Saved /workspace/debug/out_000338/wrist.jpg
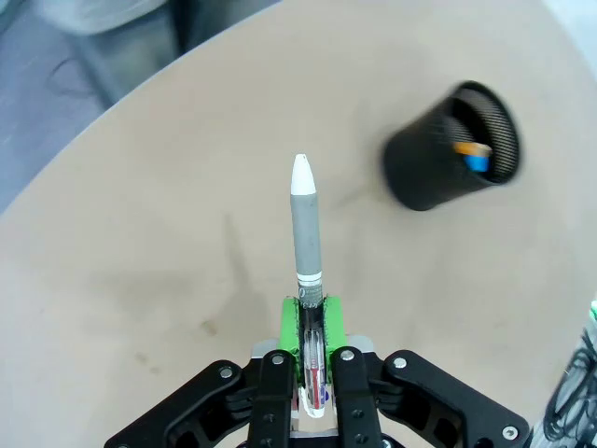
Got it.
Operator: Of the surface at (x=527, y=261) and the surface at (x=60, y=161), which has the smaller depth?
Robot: the surface at (x=60, y=161)
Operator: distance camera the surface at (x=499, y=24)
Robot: 37.9 centimetres
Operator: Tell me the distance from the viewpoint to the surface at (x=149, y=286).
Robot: 23.1 centimetres
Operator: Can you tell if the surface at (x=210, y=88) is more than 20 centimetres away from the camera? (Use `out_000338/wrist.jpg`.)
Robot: yes
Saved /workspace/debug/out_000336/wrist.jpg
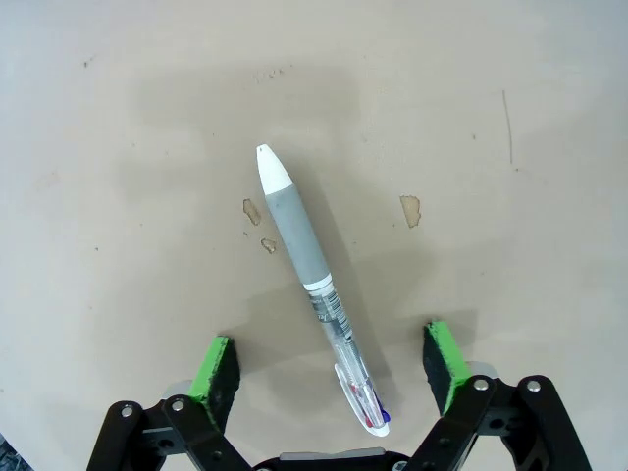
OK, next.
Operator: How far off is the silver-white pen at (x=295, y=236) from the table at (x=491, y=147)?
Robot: 7.9 centimetres
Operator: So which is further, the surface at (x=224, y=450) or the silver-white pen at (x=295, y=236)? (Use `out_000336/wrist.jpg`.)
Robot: the silver-white pen at (x=295, y=236)
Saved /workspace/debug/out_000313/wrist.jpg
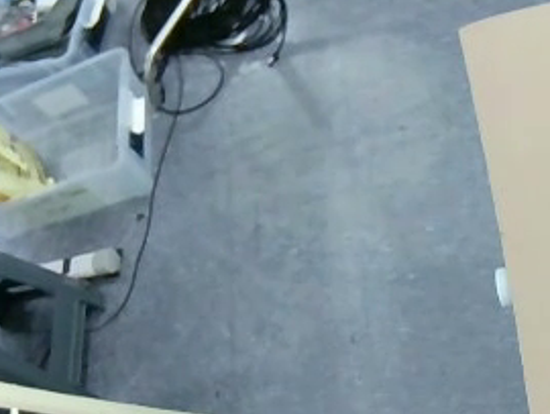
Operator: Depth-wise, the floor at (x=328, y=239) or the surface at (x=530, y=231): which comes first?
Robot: the surface at (x=530, y=231)
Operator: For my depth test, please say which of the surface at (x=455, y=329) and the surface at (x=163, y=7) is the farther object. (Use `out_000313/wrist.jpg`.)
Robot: the surface at (x=163, y=7)
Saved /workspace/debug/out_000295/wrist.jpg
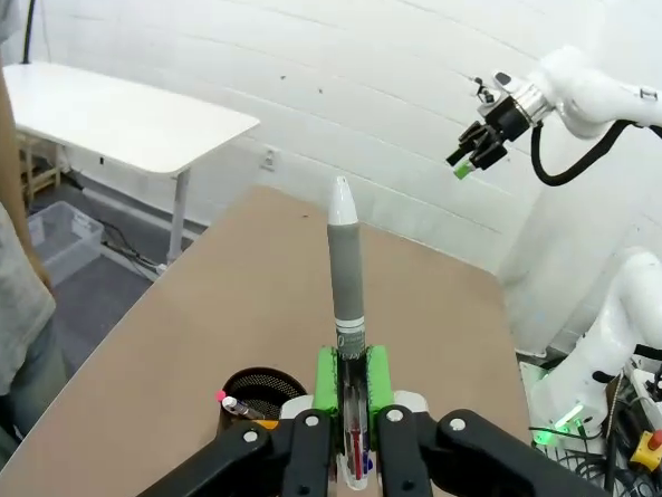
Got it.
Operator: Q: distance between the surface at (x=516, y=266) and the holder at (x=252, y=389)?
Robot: 175.4 centimetres
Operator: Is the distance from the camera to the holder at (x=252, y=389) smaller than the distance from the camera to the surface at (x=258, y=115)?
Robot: yes
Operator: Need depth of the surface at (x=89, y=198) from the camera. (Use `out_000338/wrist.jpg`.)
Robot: 22.6 centimetres
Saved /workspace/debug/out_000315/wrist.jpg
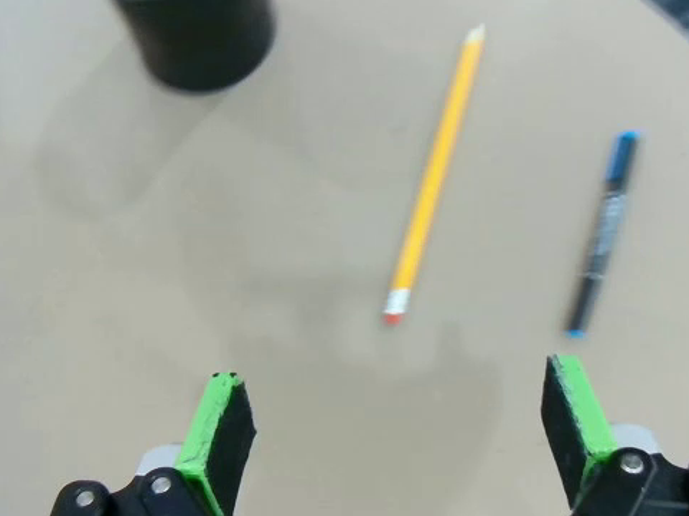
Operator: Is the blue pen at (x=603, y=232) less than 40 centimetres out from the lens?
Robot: yes
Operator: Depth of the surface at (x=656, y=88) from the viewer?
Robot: 29.4 centimetres
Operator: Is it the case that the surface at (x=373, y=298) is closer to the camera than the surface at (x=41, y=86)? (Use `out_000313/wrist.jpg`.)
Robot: yes
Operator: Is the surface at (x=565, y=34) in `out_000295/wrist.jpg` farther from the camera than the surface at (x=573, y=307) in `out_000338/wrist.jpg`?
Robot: yes
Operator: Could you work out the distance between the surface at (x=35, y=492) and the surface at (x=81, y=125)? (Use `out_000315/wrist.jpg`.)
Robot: 21.2 centimetres
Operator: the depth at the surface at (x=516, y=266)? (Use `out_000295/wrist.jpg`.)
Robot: 182.2 centimetres
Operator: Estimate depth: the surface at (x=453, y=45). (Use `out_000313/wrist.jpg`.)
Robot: 161.2 centimetres
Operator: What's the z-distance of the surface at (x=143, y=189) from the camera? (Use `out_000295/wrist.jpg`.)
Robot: 214.6 centimetres
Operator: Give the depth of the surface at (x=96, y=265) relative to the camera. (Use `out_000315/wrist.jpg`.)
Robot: 25.8 centimetres
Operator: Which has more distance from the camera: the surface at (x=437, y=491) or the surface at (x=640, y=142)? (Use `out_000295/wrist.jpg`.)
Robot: the surface at (x=640, y=142)
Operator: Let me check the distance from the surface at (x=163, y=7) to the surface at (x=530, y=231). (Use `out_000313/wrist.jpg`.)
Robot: 170.4 centimetres
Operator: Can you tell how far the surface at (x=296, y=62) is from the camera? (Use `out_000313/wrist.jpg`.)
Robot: 178.0 centimetres
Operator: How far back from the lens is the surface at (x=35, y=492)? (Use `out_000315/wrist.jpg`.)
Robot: 24.1 centimetres
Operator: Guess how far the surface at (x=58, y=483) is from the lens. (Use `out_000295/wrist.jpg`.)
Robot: 27.3 centimetres
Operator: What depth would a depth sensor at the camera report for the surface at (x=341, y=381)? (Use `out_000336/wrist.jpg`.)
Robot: 14.8 centimetres
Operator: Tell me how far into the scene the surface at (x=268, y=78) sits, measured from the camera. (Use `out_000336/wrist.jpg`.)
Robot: 11.1 centimetres
